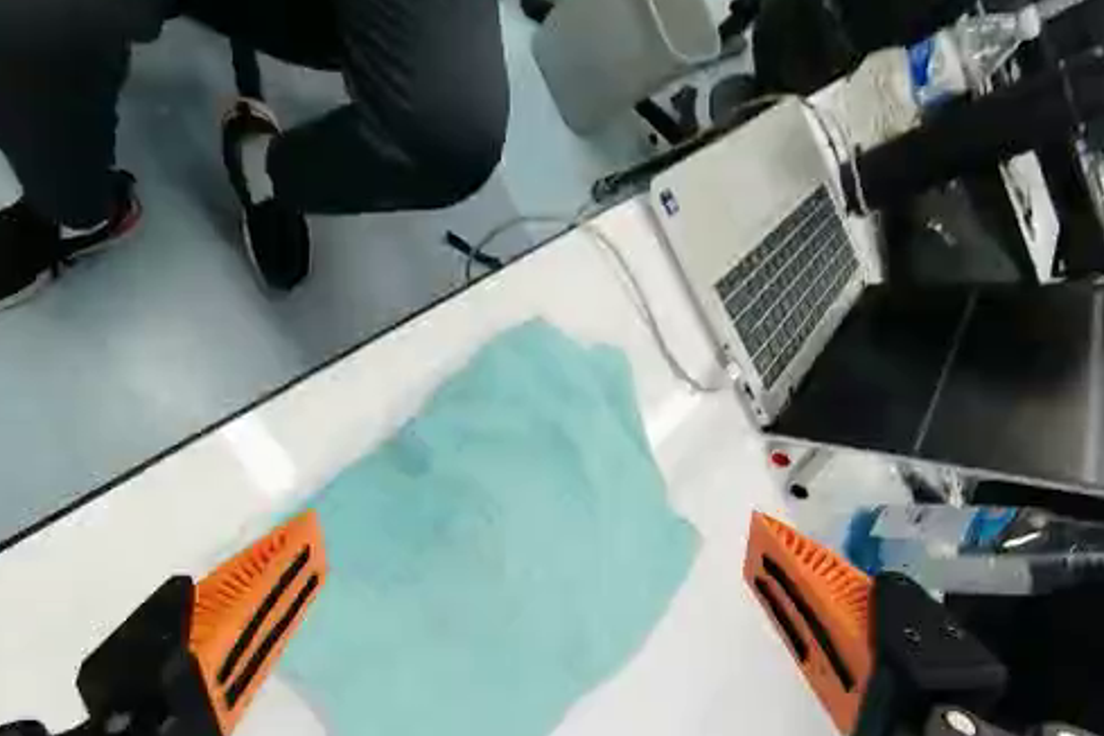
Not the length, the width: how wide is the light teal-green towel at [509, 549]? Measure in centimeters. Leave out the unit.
22.7
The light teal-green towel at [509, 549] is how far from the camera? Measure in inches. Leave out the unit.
10.5
